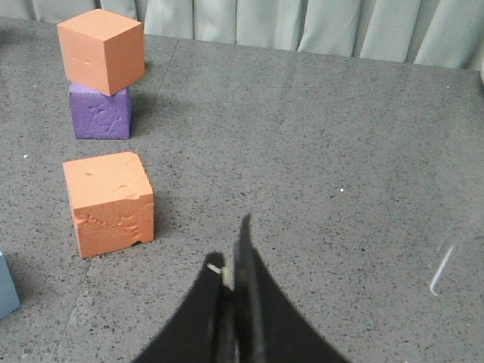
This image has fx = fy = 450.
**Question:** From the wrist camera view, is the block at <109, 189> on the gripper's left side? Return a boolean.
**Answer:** True

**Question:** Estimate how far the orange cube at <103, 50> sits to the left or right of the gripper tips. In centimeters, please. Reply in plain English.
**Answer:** The left/right displacement of the orange cube at <103, 50> relative to the tool tip is 12.4 centimeters to the left.

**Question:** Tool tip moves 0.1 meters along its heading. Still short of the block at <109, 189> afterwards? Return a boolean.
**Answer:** True

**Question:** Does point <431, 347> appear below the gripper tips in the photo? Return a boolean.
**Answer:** True.

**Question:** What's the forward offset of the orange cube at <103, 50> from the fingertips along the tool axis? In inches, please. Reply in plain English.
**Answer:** Moving straight along its axis, the tool tip reaches the level of the orange cube at <103, 50> after 13.9 inches.

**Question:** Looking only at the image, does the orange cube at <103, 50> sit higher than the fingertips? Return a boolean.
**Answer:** True.

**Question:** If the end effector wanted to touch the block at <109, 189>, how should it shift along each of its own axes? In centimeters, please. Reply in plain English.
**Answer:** The TCP reaches the block at <109, 189> after a tool-frame translation of 9.8 centimeters to the left, 8.0 centimeters down and 23.8 centimeters forward.

